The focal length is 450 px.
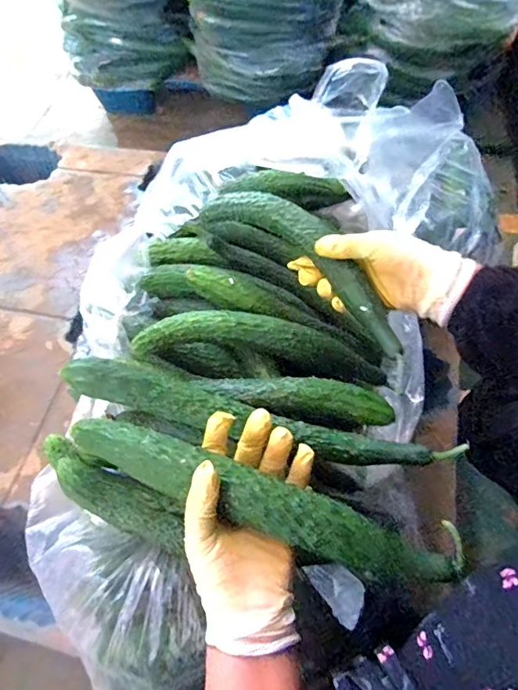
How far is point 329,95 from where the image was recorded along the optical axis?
0.79m

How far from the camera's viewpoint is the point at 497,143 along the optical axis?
1188mm

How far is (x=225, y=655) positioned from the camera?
1.023 ft

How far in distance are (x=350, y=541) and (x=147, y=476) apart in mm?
162

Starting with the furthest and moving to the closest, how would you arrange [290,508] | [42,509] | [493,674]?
[42,509] > [290,508] > [493,674]

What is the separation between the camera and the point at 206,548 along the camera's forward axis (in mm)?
320

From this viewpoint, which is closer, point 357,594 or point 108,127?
point 357,594

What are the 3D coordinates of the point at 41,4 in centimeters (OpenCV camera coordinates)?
(-80.7, -126.2, 168.2)

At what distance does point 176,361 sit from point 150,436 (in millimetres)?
202

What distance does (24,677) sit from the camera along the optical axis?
2.412ft

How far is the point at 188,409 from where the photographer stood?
450 millimetres

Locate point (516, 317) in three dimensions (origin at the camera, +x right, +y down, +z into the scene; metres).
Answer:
(0.224, -0.024, 0.394)

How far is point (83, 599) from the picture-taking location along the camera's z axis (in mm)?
423

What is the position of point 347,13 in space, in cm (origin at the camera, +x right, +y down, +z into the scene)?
(21.1, -78.6, 107.7)

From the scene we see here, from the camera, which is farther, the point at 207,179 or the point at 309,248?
the point at 207,179

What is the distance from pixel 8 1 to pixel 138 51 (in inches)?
39.19

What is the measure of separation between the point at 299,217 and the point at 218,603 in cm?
36.7

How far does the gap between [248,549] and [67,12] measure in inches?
54.70

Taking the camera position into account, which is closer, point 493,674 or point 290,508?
point 493,674

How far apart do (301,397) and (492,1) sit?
104.8 centimetres

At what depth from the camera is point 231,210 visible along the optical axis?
20.39 inches

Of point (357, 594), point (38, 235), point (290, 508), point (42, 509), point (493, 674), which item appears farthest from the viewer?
point (38, 235)

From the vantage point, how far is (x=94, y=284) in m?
0.58
